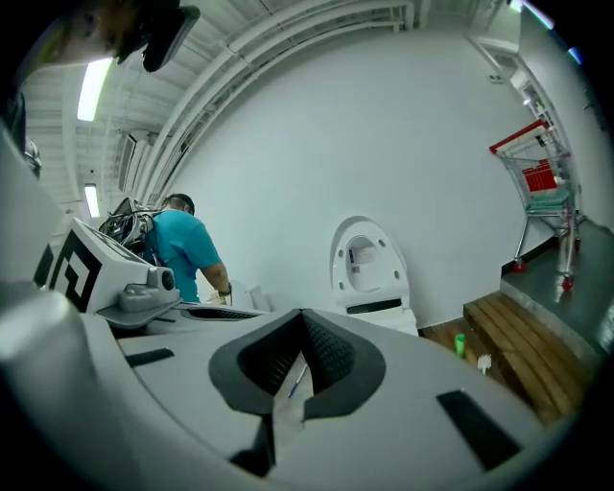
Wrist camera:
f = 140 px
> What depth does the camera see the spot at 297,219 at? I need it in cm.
It's 107.3cm away.
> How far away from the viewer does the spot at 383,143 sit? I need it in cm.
Maybe 76.3cm.
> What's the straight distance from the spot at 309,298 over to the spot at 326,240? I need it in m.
I'd say 0.504m.
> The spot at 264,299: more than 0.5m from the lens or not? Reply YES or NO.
YES
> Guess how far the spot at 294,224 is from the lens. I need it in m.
It's about 1.091m away.
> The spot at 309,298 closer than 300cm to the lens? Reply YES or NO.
YES
